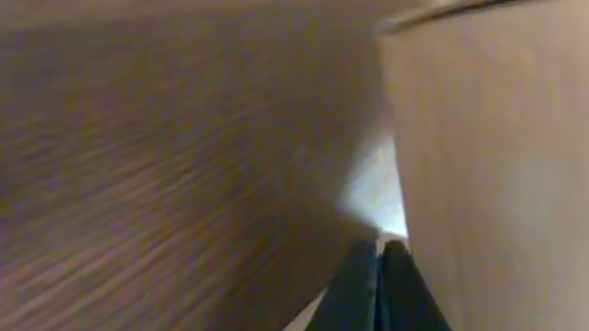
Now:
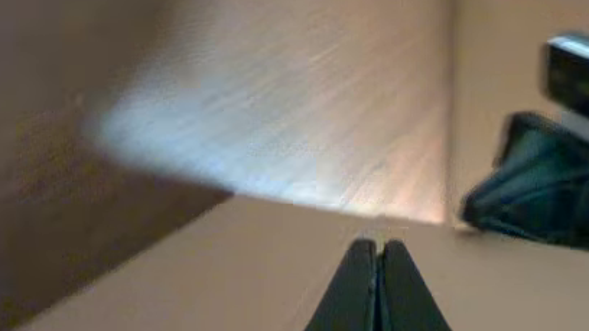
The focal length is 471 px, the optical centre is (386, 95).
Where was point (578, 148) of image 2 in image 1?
moved
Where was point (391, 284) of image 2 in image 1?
on the gripper
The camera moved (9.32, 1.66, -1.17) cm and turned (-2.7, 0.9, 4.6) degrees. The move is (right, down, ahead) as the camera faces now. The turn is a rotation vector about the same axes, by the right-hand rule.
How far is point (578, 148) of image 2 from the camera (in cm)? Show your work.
Same point in image 1: it moved, so can't triangulate
Depth ≈ 27.7 cm
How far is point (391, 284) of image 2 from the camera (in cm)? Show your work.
Same point in image 1: it moves with the camera, so can't triangulate
Depth ≈ 7.2 cm
